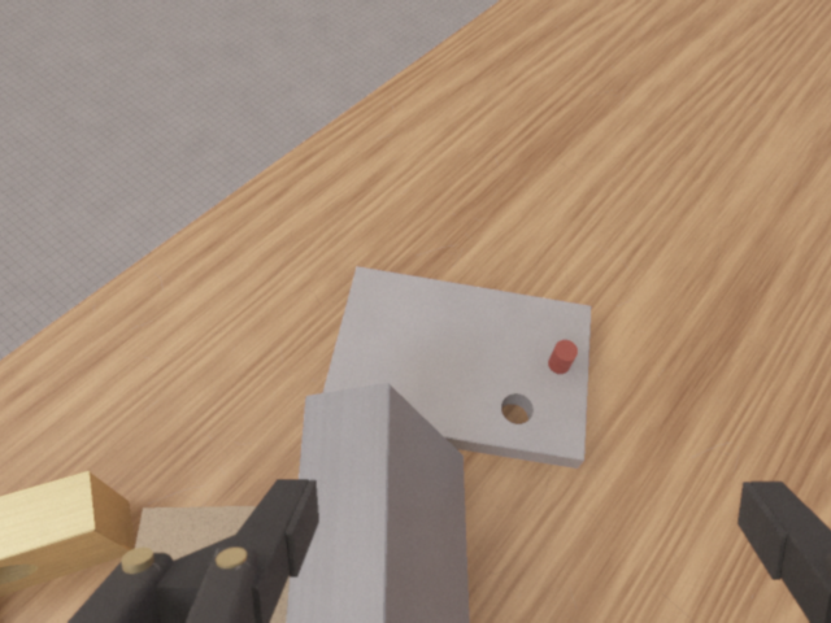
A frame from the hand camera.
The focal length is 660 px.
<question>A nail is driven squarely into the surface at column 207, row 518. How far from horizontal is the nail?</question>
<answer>90°</answer>
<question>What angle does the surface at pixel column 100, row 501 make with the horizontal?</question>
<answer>90°</answer>
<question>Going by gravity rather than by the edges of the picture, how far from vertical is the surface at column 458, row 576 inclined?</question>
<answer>22°</answer>
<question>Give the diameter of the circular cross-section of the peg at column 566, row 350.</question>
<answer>1 cm</answer>
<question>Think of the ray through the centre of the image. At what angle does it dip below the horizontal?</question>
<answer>60°</answer>
